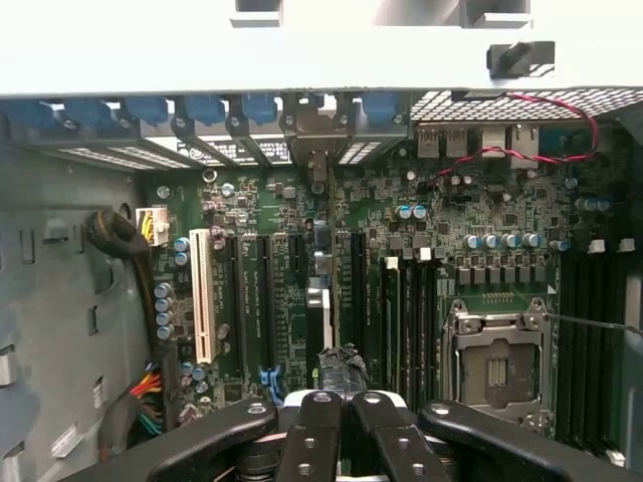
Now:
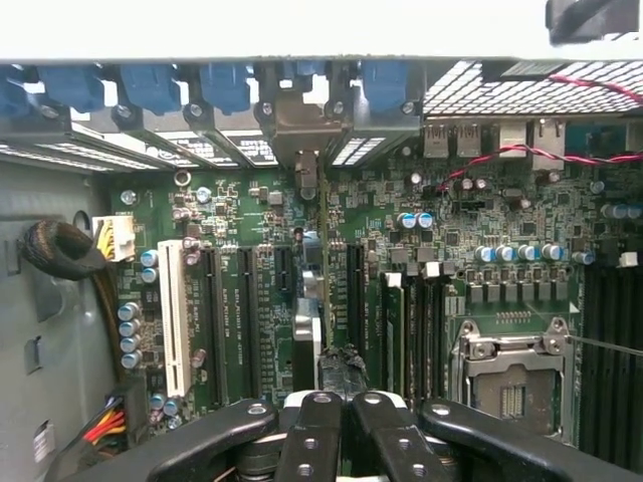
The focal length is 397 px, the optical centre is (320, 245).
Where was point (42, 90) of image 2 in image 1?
[118, 107]
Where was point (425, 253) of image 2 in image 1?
[419, 241]
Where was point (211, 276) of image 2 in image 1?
[234, 260]
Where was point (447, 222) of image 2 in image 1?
[439, 213]
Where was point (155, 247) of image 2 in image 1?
[185, 235]
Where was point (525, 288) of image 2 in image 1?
[508, 272]
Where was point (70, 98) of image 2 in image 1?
[144, 114]
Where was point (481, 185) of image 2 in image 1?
[468, 181]
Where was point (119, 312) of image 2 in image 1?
[155, 291]
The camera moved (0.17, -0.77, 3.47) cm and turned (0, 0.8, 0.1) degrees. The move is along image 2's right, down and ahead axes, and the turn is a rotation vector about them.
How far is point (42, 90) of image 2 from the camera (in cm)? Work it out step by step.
Same point in image 1: (118, 107)
Lens distortion: small
Corrected for the turn = (118, 107) rotated by (0, -0.8, -0.1) degrees = (111, 106)
Shift in x = 111 - 42 = 69 px
Pixels from centre = 111 - 320 = -209 px
Depth = (focal length * move right - pixels from centre * move ahead) / shift = (397 * 0.17 - (-209) * 3.47) / 69 = (67.49 - (-725.23)) / 69 = 792.72 / 69 = 11.5 cm
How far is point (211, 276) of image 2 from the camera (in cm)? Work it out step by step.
Same point in image 1: (234, 260)
Lens distortion: small
Corrected for the turn = (234, 260) rotated by (0, -0.8, -0.1) degrees = (228, 260)
Shift in x = 228 - 211 = 17 px
Pixels from centre = 228 - 320 = -92 px
Depth = (focal length * move right - pixels from centre * move ahead) / shift = (397 * 0.17 - (-92) * 3.47) / 17 = (67.49 - (-319.24)) / 17 = 386.73 / 17 = 22.7 cm
